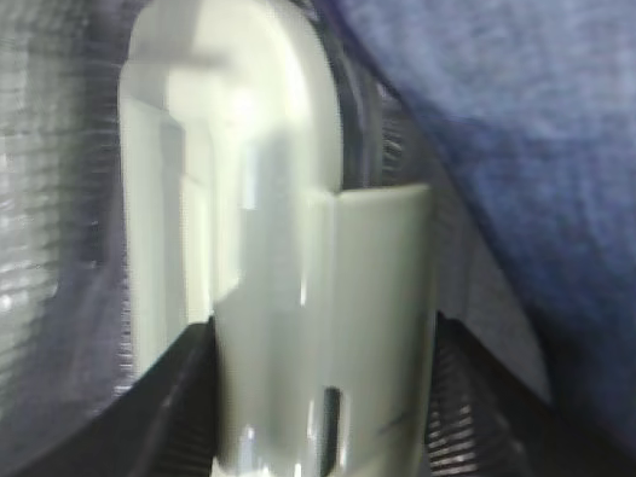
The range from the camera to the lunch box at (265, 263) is 90mm.
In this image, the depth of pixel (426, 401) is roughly 108mm.
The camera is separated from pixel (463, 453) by 90mm.
